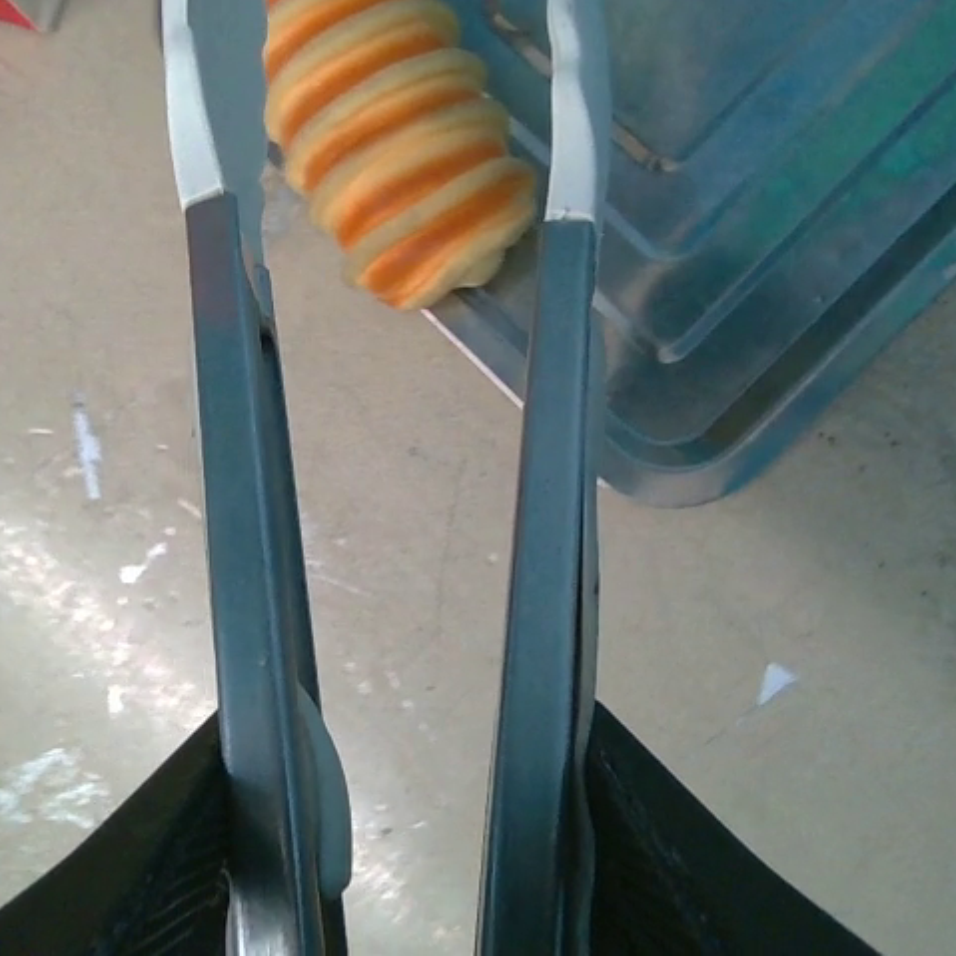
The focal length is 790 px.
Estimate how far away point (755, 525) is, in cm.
25.1
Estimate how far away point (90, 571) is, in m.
0.273
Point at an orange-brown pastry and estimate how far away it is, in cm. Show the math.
Pixel: (382, 118)
Opposite edges: (287, 179), (483, 93)
Apparent size = √((483 - 287)² + (179 - 93)²) = 214 px
Actual size ≈ 6.3 cm
Distance = focal length × actual size / apparent size = 790 × 6.3 / 214 = 23.3 cm
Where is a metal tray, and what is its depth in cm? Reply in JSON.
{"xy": [821, 156], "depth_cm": 25.2}
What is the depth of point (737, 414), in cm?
25.1
